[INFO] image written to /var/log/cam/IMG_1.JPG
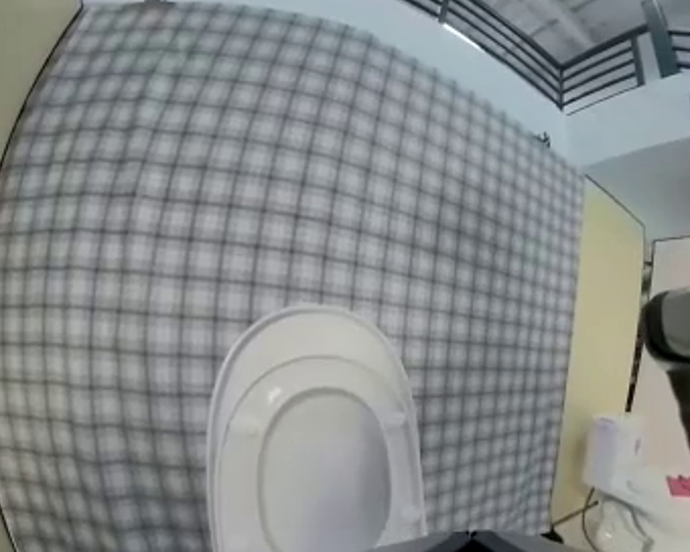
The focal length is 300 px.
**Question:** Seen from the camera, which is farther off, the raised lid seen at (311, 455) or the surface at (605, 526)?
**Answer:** That's the surface at (605, 526).

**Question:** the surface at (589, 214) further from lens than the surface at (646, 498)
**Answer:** yep

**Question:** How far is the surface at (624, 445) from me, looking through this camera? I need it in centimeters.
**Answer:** Maybe 74.6 cm.

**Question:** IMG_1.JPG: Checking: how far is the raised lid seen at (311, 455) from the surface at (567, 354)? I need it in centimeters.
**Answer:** Just about 107.6 cm.

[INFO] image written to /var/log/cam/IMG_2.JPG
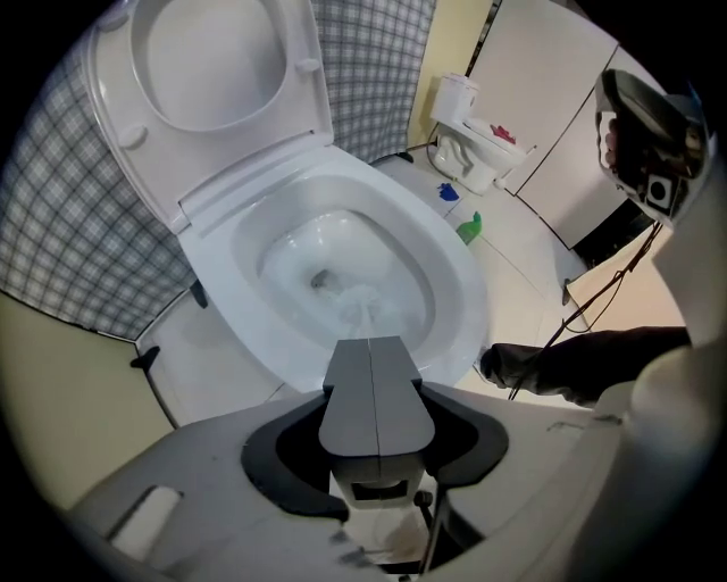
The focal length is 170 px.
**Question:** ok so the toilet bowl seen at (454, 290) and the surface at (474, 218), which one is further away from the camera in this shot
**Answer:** The surface at (474, 218) is deeper.

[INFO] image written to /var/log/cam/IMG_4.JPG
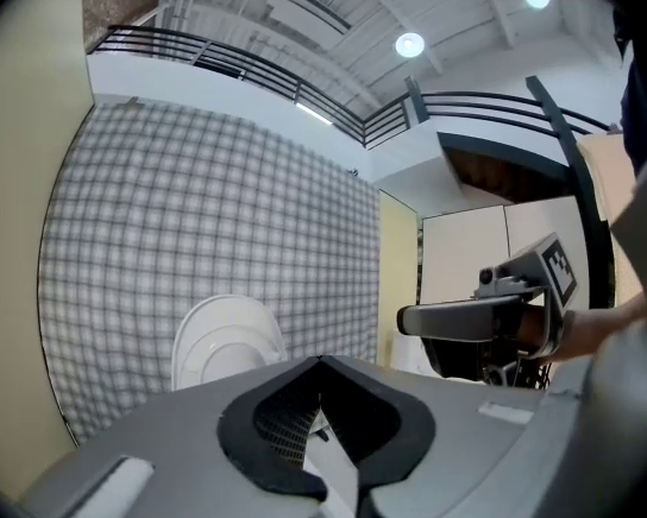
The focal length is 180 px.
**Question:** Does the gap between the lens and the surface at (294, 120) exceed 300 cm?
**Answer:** nope

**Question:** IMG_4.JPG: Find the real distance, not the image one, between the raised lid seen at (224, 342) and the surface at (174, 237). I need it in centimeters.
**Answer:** Best guess: 44.2 cm.

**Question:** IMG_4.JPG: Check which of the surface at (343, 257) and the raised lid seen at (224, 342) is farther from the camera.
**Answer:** The surface at (343, 257) lies farther out.

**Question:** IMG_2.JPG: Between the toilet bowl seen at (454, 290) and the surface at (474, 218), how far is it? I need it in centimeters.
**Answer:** Roughly 56.8 cm.

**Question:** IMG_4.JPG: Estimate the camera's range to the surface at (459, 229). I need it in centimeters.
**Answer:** The surface at (459, 229) sits about 156.8 cm away.

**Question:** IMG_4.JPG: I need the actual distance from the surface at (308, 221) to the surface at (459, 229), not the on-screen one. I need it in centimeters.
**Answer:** I'd say 158.8 cm.

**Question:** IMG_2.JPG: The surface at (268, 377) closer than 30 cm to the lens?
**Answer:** nope

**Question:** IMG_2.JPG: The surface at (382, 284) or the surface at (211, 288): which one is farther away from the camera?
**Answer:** It would be the surface at (382, 284).

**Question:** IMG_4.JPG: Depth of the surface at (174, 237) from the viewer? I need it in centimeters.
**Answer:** About 54.3 cm from the camera.

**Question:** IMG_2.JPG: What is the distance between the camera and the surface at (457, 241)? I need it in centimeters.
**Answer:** Roughly 24.3 cm.

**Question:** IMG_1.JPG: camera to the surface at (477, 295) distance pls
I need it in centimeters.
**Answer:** Looks like 86.2 cm.

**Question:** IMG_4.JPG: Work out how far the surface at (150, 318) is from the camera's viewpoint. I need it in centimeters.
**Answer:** 46.9 cm from the camera.

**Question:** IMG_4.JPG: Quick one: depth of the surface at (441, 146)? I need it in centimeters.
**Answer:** 178.1 cm from the camera.

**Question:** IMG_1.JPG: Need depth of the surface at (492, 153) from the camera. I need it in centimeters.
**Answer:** The surface at (492, 153) sits about 95.1 cm away.

